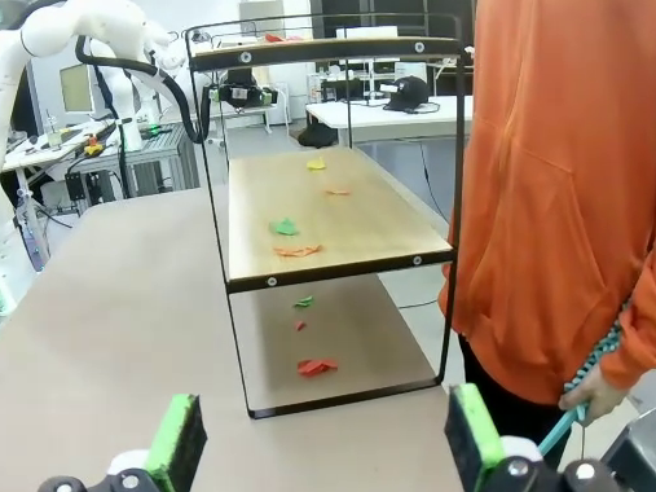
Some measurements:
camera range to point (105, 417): 18.0 inches
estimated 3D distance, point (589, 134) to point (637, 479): 33.1 inches
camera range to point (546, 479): 3.4 inches
